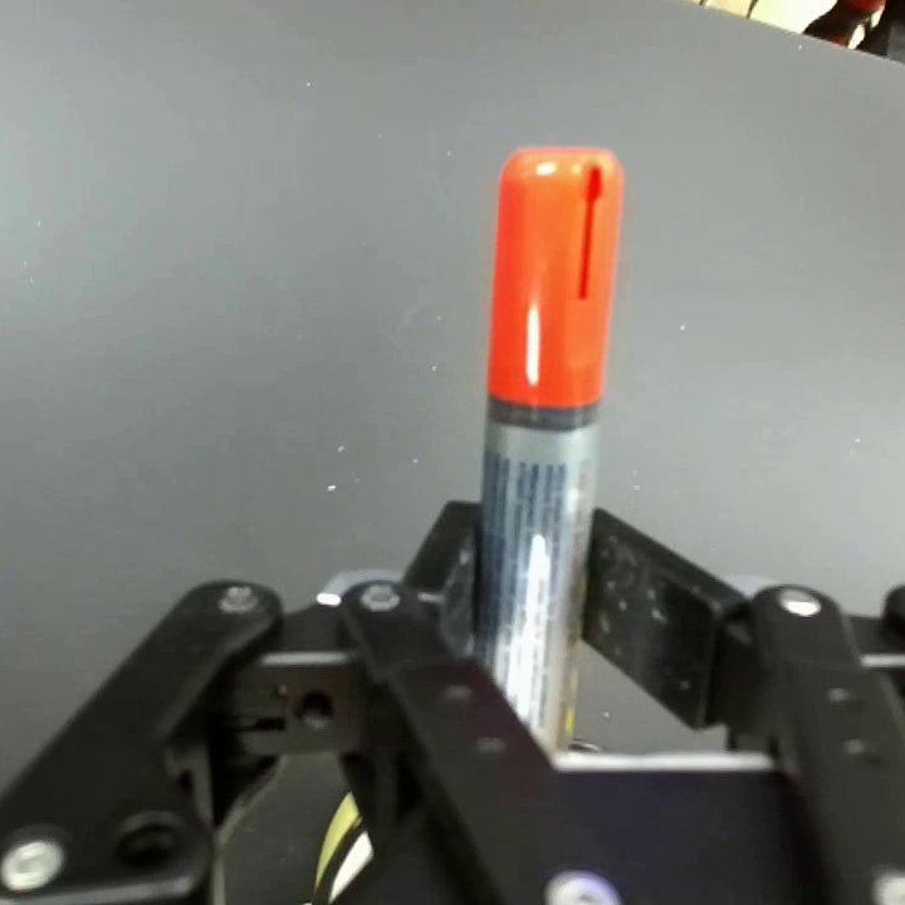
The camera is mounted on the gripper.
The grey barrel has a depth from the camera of fifteen centimetres.
